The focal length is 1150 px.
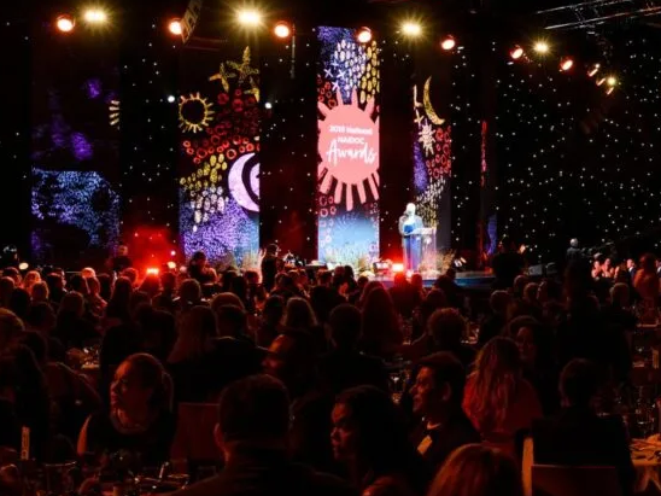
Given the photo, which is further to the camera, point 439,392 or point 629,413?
point 629,413

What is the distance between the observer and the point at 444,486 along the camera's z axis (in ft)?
7.35

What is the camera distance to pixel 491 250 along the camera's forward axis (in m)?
19.2

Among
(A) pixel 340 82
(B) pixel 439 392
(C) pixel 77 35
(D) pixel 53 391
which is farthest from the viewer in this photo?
(A) pixel 340 82

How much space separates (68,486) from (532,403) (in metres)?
1.96

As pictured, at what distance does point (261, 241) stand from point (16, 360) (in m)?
12.0

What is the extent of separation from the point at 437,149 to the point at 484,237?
1700 mm

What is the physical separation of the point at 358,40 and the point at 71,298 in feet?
31.6

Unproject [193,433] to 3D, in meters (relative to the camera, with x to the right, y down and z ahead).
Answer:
(-0.53, 0.73, 4.58)

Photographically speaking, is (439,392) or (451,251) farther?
(451,251)

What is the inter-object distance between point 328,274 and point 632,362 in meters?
5.20

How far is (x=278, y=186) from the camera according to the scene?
55.2 feet

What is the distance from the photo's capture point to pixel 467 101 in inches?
745

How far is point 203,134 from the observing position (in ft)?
53.3

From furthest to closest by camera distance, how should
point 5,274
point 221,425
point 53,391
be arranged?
1. point 5,274
2. point 53,391
3. point 221,425

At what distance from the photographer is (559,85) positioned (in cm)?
2040

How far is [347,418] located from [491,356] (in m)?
1.53

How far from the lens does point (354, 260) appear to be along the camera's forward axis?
17.9m

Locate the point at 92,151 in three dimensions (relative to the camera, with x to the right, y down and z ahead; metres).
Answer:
(-3.12, -1.27, 15.24)

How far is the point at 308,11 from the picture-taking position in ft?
52.7

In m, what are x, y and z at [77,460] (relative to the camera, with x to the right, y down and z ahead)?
(-0.91, 0.77, 4.27)

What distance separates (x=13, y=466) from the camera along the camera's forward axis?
3632 millimetres

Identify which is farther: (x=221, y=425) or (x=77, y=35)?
(x=77, y=35)
